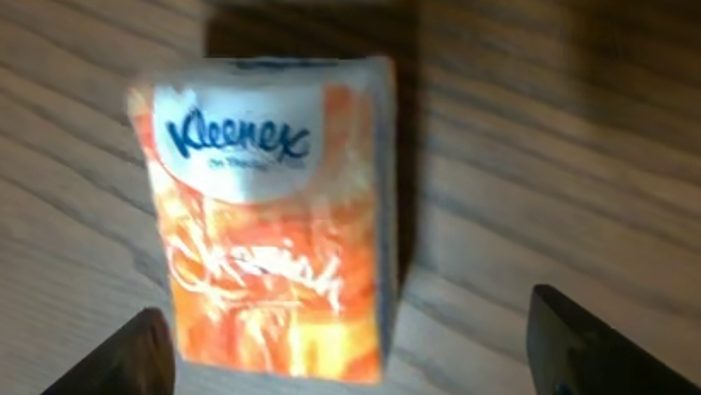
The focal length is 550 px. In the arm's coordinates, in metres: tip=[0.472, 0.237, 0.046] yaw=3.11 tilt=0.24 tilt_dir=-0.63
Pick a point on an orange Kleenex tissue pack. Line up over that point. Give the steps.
Orange Kleenex tissue pack: pixel (271, 222)
Where the gripper would land: (352, 284)
Error right in the picture ≈ -0.015 m
Error up in the picture ≈ 0.015 m
Picture right, in the arm's axes = (cos(yaw), sin(yaw)) = (cos(3.11), sin(3.11)) = (-1.000, 0.032)
Picture up, in the arm's axes = (-sin(yaw), cos(yaw)) = (-0.032, -1.000)
Move = error right × picture right + error up × picture up = -0.015 × (-1.000, 0.032) + 0.015 × (-0.032, -1.000) = (0.015, -0.015) m
New position = tip + move = (0.472, 0.237) + (0.015, -0.015) = (0.487, 0.222) m
Distance to move = √(0.015² + (-0.015)²) = 0.021 m
Lined up already (within 0.02 m)? 0.021 ≥ 0.02, so no
